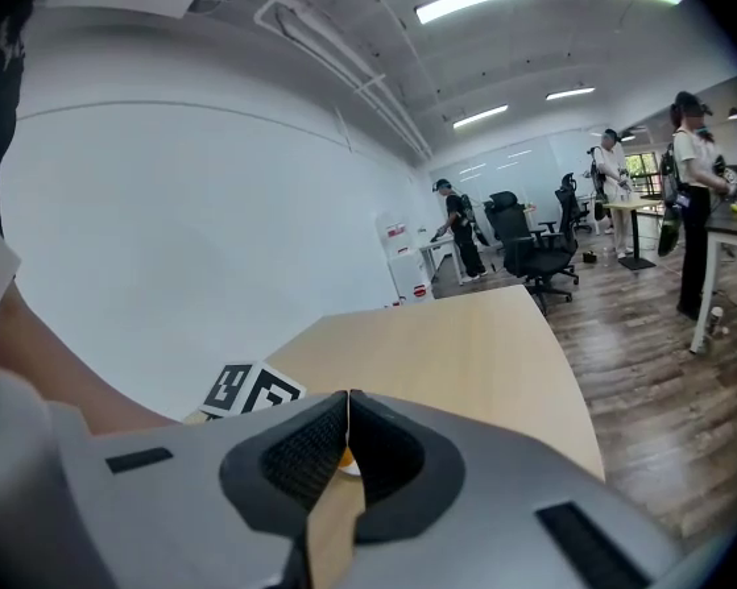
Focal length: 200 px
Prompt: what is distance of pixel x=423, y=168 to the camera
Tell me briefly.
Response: 13.5 feet.

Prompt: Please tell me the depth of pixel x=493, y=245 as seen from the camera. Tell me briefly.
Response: Close to 13.5 feet.

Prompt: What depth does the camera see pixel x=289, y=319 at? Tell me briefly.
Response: Depth: 3.1 feet.

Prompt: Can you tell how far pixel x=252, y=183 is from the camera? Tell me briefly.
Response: Looks like 2.8 feet.

